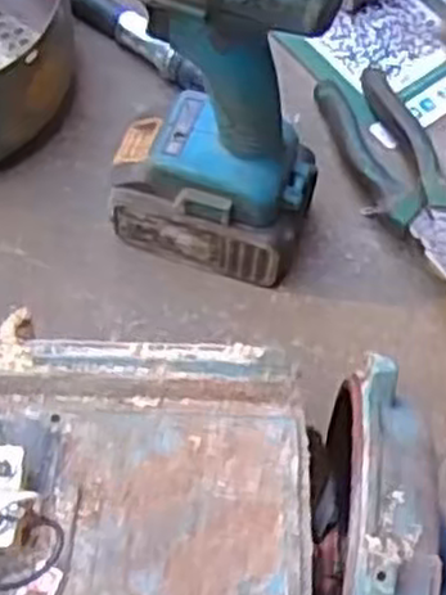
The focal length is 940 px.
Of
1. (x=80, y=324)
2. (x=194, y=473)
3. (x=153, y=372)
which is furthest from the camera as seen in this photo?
(x=80, y=324)

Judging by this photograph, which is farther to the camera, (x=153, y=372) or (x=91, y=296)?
(x=91, y=296)

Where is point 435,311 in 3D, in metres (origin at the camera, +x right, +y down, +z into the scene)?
(0.128, 0.009, 0.568)

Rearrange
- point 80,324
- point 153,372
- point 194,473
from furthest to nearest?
point 80,324 > point 153,372 > point 194,473

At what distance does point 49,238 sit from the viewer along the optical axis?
0.580m

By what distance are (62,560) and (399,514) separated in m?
0.117

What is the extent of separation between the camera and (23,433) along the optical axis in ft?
1.067

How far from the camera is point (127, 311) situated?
22.06 inches

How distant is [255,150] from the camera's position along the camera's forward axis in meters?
0.492

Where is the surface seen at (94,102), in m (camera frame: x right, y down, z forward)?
(-0.086, -0.131, 0.632)

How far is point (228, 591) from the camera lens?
0.307 meters

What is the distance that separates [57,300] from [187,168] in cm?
12.2

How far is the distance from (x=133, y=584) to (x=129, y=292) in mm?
279

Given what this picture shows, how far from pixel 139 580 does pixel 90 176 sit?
346mm

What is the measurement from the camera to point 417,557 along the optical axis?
0.326 m

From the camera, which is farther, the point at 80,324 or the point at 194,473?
the point at 80,324

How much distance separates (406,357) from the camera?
54.9 centimetres

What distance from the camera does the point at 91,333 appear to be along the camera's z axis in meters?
0.558

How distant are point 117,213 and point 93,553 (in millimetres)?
275

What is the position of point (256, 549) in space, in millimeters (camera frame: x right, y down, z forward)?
(11, 84, 313)

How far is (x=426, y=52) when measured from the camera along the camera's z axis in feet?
2.152

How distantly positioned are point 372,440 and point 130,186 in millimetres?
243

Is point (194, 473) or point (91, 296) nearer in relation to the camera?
point (194, 473)
